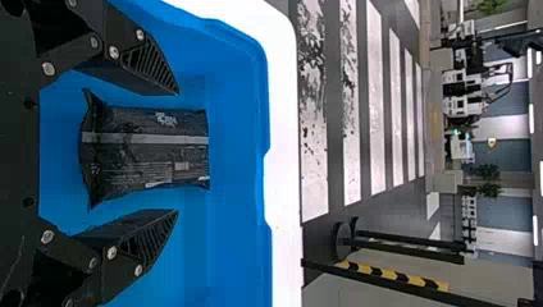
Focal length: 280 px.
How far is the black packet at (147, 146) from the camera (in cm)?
24.5
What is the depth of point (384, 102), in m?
3.60
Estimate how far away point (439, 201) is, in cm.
834.4
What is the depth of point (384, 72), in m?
3.63
